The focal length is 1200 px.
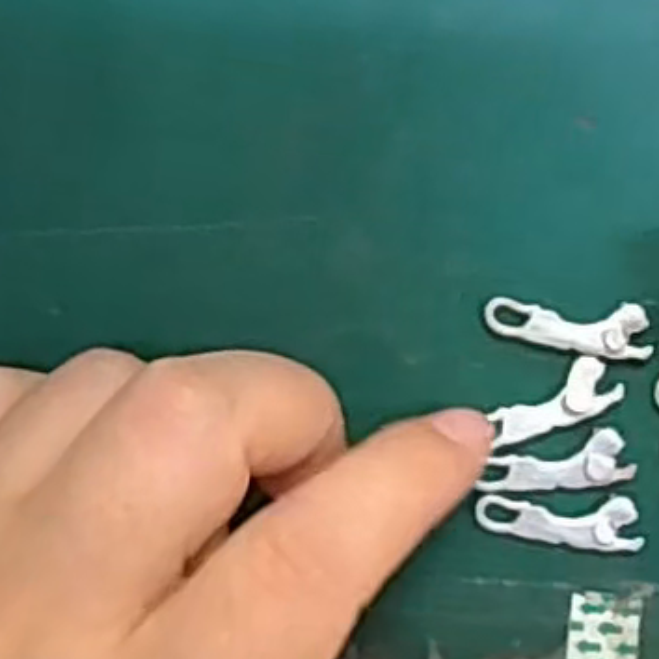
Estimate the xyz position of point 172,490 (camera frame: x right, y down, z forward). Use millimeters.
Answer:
(-22, 22, 170)

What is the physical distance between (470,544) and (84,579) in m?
0.07

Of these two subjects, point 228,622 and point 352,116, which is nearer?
point 228,622

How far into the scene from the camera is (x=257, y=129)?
20.8 cm

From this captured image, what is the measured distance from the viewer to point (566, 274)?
205 mm

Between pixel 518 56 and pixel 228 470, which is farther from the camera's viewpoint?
pixel 518 56

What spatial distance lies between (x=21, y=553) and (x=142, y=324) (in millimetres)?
52

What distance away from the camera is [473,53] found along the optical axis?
7.96 inches

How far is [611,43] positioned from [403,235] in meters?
0.05

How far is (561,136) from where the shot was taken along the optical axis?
8.01 inches

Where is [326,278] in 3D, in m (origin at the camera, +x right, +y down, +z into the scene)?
(0.000, -0.009, 0.210)

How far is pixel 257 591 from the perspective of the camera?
6.62 inches

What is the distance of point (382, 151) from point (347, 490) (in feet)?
0.20

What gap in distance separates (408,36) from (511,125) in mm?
23

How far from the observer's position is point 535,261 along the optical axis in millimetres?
206

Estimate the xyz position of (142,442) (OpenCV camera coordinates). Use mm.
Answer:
(-25, 15, 169)

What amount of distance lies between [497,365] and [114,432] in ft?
0.23

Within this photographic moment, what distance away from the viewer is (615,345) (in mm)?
203

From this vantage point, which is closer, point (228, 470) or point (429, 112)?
point (228, 470)

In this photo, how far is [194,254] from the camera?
212mm

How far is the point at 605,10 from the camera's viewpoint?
7.84 inches
